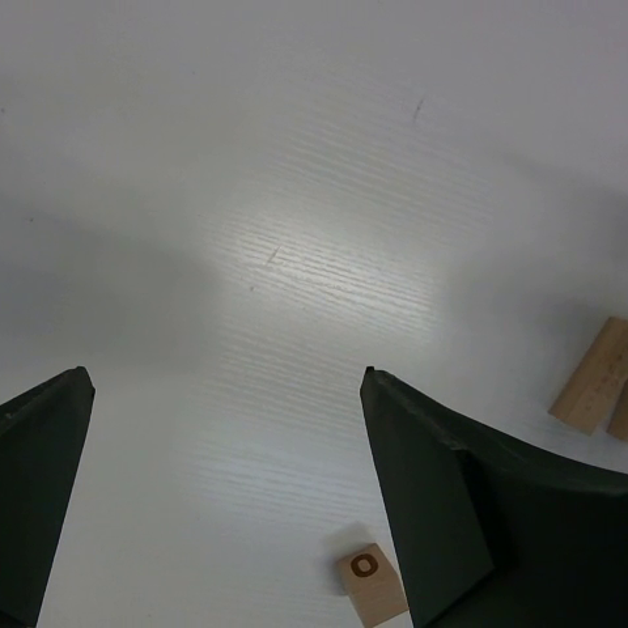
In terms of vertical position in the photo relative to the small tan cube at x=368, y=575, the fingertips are further up.
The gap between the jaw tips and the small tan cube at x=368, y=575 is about 229 millimeters.
